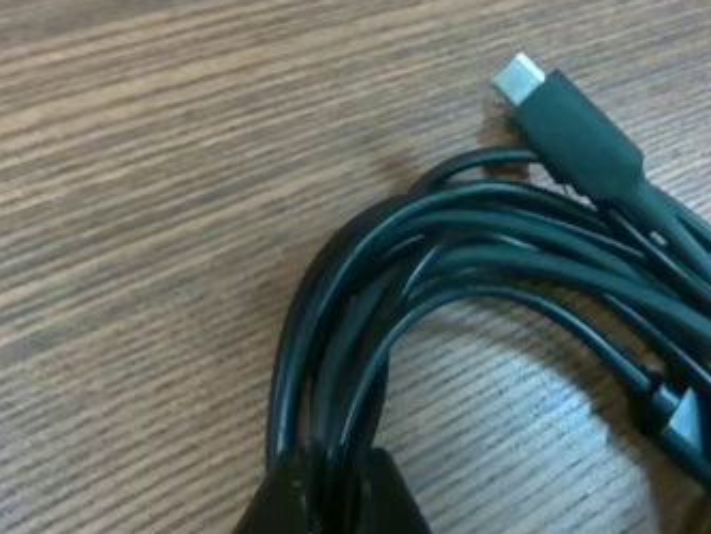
**Depth of the spot at pixel column 536, row 135 from the viewer in inches? Round it.**
5 inches

**Tell me the distance from the viewpoint to the spot at pixel column 594, row 223. Use inches. Round it.**
5 inches

**What's the spatial distance between the spot at pixel column 609, row 212 and the spot at pixel column 449, row 468 in inches? Round it.**
2 inches

**How far away from the viewer does the spot at pixel column 280, row 372 sit in inches? Round it.**
4 inches

**Say the depth of the spot at pixel column 551, row 423. Use inches. Round it.**
5 inches

**What distance is the spot at pixel column 609, row 212 from the camera at in inches? Round it.**
5 inches

